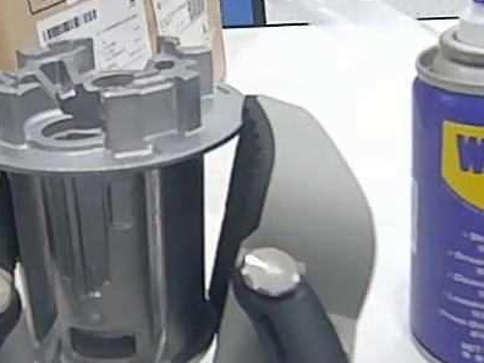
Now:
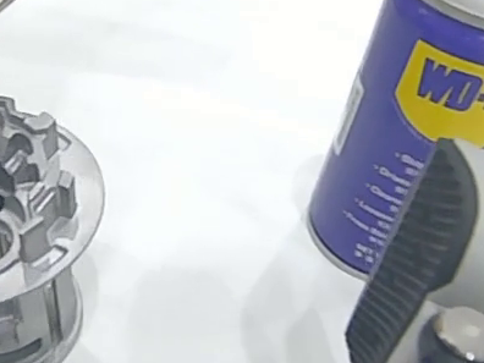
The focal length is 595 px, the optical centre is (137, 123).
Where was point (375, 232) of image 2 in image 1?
[473, 325]
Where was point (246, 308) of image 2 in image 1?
out of view
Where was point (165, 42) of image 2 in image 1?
hidden
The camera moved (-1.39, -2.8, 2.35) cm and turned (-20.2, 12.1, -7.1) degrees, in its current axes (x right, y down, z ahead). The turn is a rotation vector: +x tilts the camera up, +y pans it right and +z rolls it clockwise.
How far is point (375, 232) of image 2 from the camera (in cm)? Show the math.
Same point in image 1: (473, 325)
Lens distortion: too large to triangulate
Depth: about 16.5 cm
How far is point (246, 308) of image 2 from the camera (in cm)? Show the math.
Same point in image 1: out of view, so can't triangulate
Depth: about 17.3 cm
